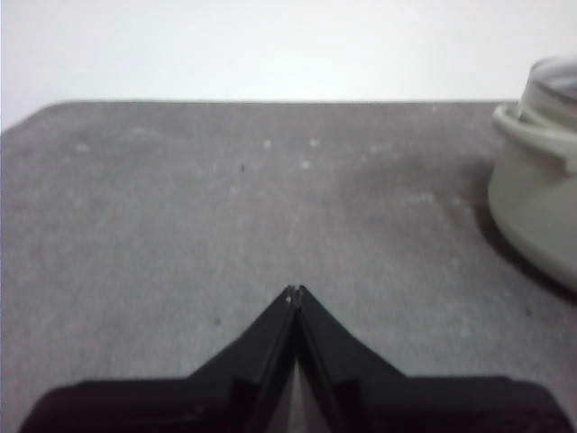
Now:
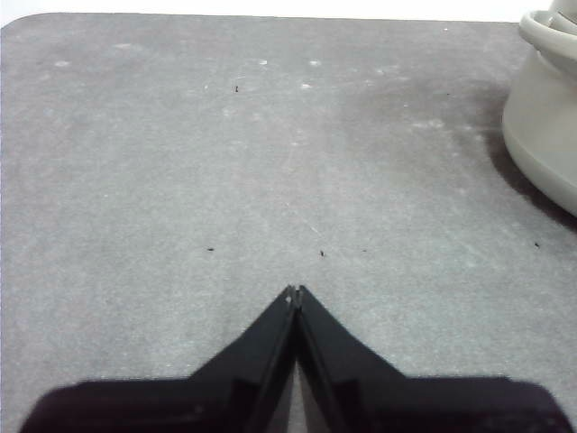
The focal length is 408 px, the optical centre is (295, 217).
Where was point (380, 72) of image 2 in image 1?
[375, 150]
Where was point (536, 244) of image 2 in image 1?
[528, 312]
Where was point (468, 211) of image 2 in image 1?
[461, 281]
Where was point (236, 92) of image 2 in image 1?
[242, 171]
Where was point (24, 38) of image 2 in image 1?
[49, 125]
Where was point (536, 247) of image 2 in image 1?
[528, 315]
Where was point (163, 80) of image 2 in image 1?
[176, 162]
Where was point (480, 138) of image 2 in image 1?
[469, 210]
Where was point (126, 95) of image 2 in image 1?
[142, 176]
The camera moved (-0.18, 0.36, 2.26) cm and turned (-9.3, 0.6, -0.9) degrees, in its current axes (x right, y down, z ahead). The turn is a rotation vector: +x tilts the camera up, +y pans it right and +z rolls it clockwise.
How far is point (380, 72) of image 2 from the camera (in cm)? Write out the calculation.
Same point in image 1: (375, 150)
Lens distortion: small
Without the rotation = (375, 150) rotated by (9.3, -0.6, 0.9) degrees = (375, 81)
Disparity in y = 81 - 72 = 9 px, too small to triangulate
Depth ~ 50.0 cm
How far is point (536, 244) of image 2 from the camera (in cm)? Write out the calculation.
Same point in image 1: (528, 312)
Lens distortion: small
Without the rotation = (528, 312) rotated by (9.3, -0.6, 0.9) degrees = (516, 247)
Disparity in x = 516 - 536 = -20 px
Pixels from centre = 516 - 295 = 221 px
Depth = (focal length * move right - pixels from centre * move ahead) / disparity = (408 * (-0.18) - 221 * 2.26) / (-20) = (-73.44 - 499.46) / (-20) = -572.9 / (-20) = 28.6 cm
